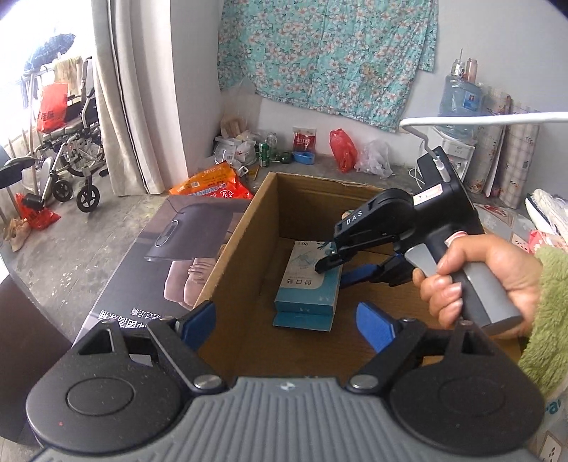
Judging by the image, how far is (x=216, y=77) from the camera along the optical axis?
59.09 inches

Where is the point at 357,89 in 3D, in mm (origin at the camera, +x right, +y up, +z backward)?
(460, 984, -1474)

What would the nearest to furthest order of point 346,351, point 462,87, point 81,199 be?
point 346,351 < point 462,87 < point 81,199

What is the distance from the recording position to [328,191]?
0.373 metres

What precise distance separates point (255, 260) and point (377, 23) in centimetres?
169.4

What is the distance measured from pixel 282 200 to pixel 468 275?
10.98 inches

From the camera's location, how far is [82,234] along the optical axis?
116.6cm

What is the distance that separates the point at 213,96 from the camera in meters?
1.540

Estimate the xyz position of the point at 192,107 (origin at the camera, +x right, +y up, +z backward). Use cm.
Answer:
(-53.8, 77.1, -132.4)

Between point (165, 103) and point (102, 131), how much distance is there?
42.6cm

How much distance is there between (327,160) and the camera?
1.771 metres

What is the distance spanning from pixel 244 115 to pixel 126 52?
0.971 metres

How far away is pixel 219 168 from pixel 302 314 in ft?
4.395

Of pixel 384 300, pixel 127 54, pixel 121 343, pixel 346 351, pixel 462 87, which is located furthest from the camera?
pixel 462 87

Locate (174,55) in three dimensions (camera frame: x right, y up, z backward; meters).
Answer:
(-0.558, 0.934, -1.005)

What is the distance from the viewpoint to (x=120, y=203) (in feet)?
4.501

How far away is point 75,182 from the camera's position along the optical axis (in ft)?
4.903

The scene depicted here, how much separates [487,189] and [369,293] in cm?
181.6

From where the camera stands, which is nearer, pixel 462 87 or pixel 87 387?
pixel 87 387

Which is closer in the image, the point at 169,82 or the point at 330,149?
the point at 169,82

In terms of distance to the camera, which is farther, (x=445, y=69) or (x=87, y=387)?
(x=445, y=69)

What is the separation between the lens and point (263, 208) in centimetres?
32.9

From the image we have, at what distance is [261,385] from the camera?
5.9cm
